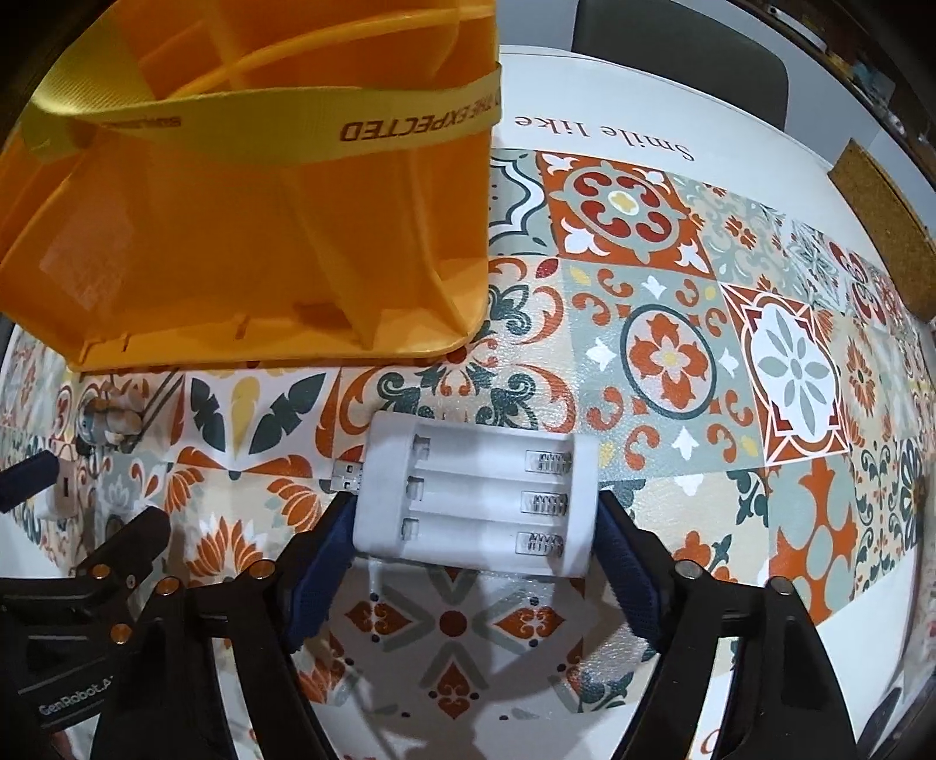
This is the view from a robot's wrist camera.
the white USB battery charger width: 46mm.
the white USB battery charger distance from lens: 112mm.
